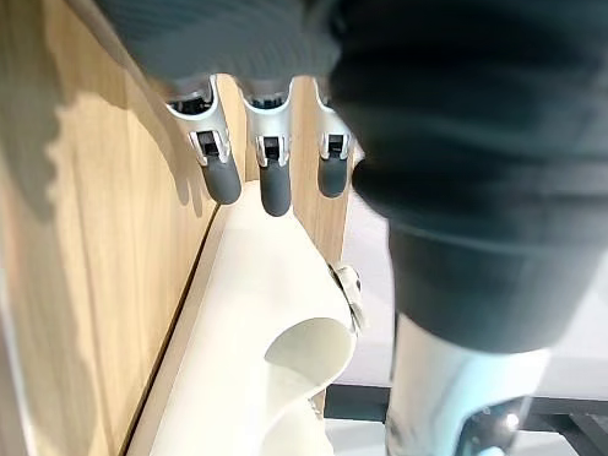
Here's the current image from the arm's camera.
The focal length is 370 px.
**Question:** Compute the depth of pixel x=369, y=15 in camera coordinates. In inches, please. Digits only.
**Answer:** 1.9

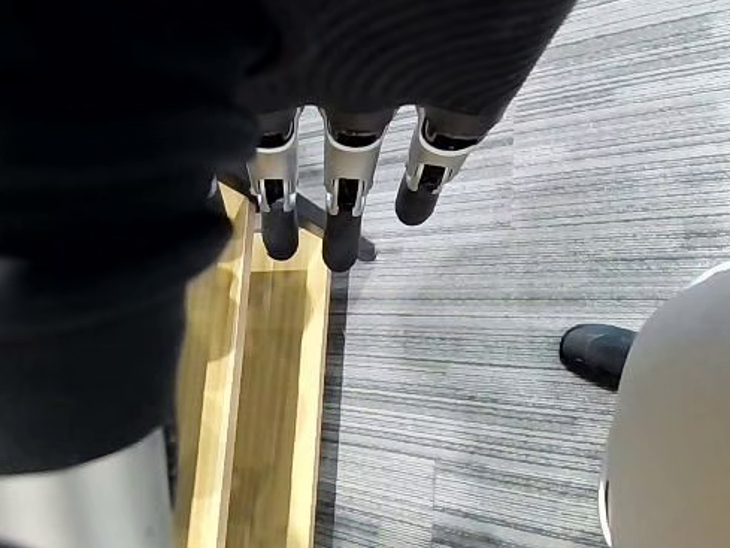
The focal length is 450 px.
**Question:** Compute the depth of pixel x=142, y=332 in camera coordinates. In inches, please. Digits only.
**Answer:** 1.9

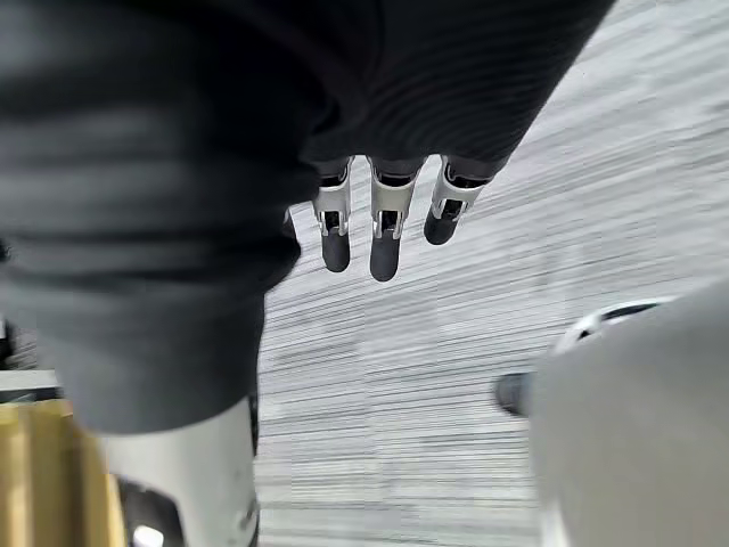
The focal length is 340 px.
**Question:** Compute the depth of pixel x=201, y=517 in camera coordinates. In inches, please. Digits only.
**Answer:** 2.3

